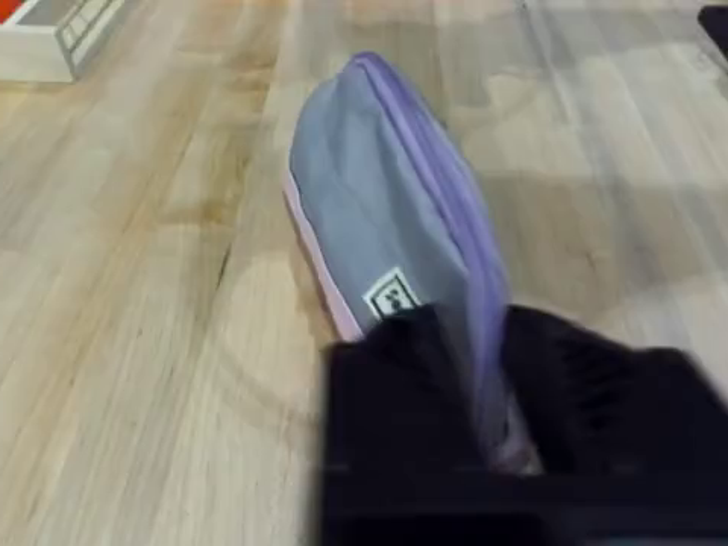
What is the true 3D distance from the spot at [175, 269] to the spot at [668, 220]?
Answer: about 30 centimeters
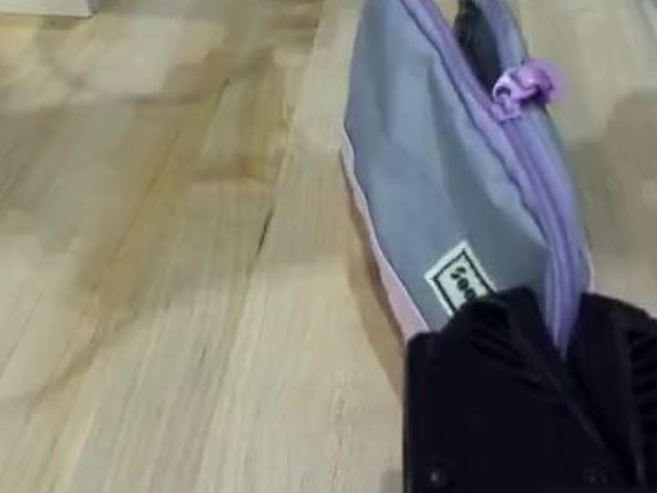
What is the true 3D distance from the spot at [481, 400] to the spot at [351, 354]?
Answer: about 13 centimeters
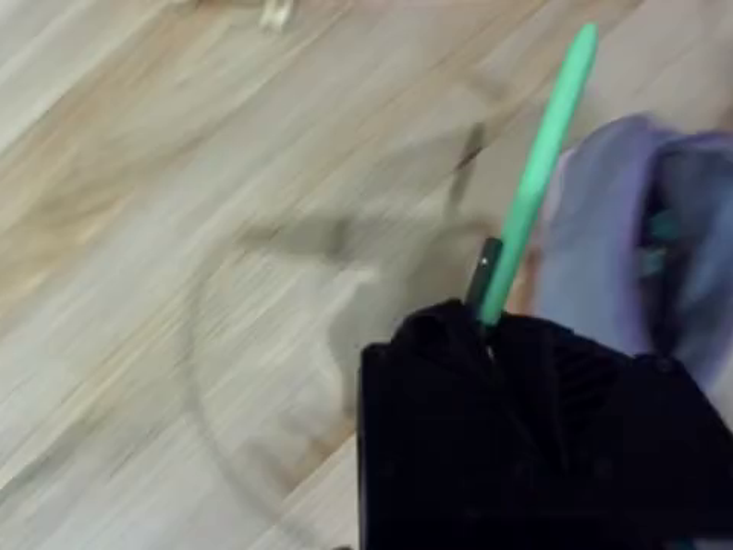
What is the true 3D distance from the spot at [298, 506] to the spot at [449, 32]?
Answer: about 35 centimeters
